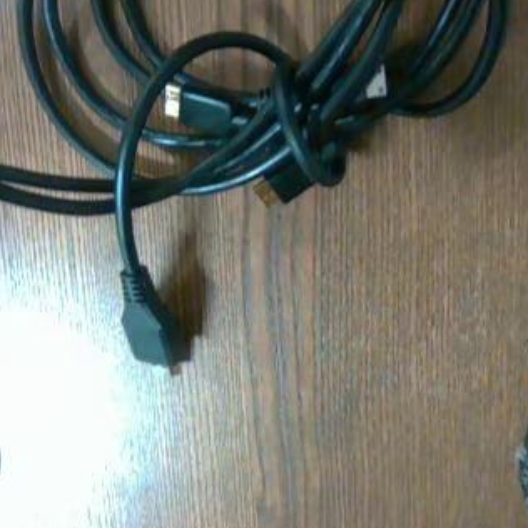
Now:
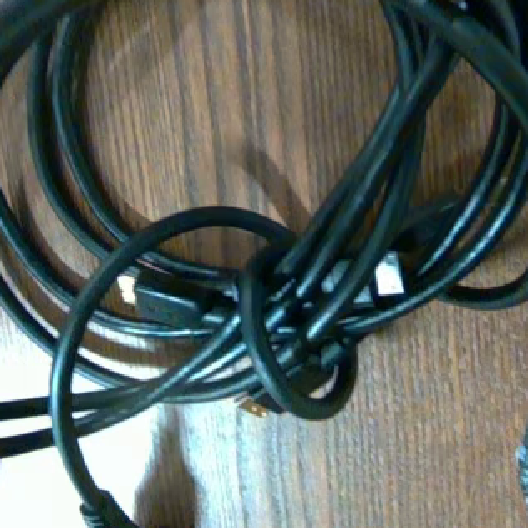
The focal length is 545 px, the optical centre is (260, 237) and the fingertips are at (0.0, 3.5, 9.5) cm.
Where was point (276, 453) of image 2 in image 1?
[274, 250]
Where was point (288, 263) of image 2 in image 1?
[307, 67]
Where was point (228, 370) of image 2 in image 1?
[247, 162]
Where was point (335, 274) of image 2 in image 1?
[339, 80]
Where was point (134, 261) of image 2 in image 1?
[175, 76]
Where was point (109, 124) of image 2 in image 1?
out of view
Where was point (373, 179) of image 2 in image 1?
[372, 8]
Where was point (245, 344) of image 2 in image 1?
[271, 129]
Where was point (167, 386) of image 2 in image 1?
[201, 174]
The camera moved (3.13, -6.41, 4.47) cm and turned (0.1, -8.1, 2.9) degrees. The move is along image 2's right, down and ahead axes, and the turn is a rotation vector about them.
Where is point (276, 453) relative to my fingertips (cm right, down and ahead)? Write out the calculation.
Match in image 1: (274, 250)
Lens distortion: small
With the camera's turn undone = (274, 250) rotated by (-0.1, 8.1, -2.9) degrees = (353, 248)
Shift in y = 248 − 453 = -205 px
Pixels from centre = 248 − 237 = 11 px
Depth = (focal length × move down − pixels from centre × move ahead) / shift = (545 × (-6.41) − 11 × 4.47) / (-205) = (-3493.45 − 49.17) / (-205) = -3542.62 / (-205) = 17.3 cm
Right of the camera = (x − centre x) × depth / focal length = (276 − 260) × 17.3 / 545 = 0.5 cm
Down from the camera = (y − centre y) × depth / focal length = (453 − 237) × 17.3 / 545 = 6.9 cm
From the fingertips = (right, down, depth) − fingertips = (0.5, 6.9, 17.3) − (0.0, 3.5, 9.5) = (0.5, 3.4, 7.8) cm
Would closing now pinch that exact spot? no
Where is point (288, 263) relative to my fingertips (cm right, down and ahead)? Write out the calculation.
Match in image 1: (307, 67)
Lens distortion: small
With the camera's turn undone = (307, 67) rotated by (-0.1, 8.1, -2.9) degrees = (377, 60)
Shift in y = 60 − 263 = -203 px
Pixels from centre = 60 − 237 = -177 px
Depth = (focal length × move down − pixels from centre × move ahead) / shift = (545 × (-6.41) − (-177) × 4.47) / (-203) = (-3493.45 − (-791.19)) / (-203) = -2702.26 / (-203) = 13.3 cm
Right of the camera = (x − centre x) × depth / focal length = (288 − 260) × 13.3 / 545 = 0.7 cm
Down from the camera = (y − centre y) × depth / focal length = (263 − 237) × 13.3 / 545 = 0.6 cm
From the fingertips = (right, down, depth) − fingertips = (0.7, 0.6, 13.3) − (0.0, 3.5, 9.5) = (0.7, -2.9, 3.8) cm
Would closing now pinch that exact spot? no
